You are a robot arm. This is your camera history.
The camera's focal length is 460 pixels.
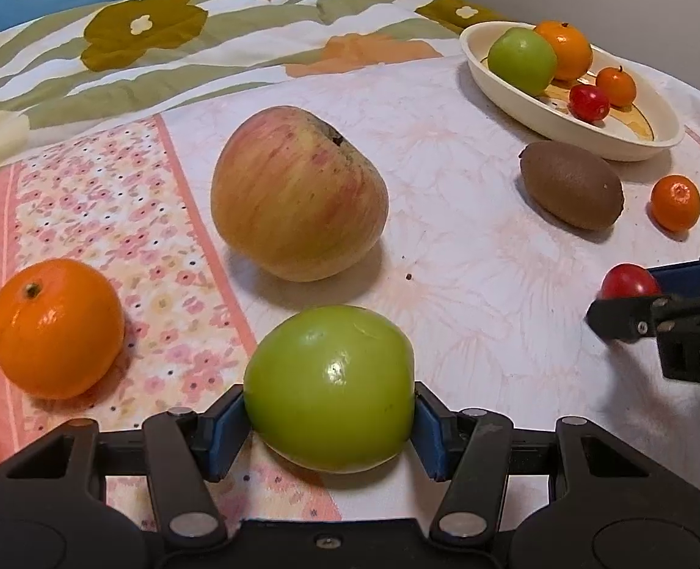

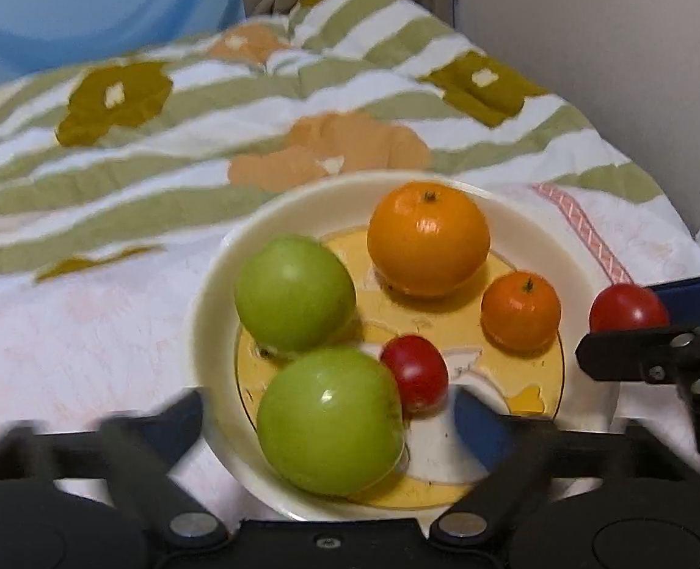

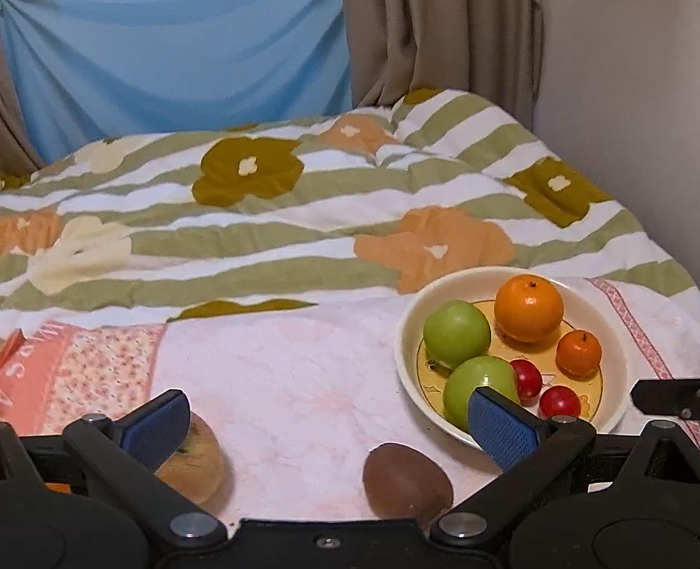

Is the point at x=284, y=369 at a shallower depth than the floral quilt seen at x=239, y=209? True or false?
True
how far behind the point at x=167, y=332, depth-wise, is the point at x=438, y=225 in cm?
41.6
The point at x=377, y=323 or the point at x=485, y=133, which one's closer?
point at x=377, y=323
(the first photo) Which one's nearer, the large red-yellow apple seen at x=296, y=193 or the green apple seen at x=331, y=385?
green apple
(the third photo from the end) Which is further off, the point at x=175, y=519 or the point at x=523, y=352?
point at x=523, y=352
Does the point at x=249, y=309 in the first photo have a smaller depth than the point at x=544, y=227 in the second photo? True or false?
True
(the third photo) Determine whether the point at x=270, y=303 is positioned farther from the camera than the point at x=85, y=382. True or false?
True
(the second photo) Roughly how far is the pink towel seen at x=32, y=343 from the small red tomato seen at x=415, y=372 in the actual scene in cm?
22.1
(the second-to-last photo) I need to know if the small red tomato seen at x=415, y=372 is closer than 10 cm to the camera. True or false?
False
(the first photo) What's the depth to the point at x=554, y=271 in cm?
21.8
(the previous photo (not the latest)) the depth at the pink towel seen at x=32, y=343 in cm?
22.5
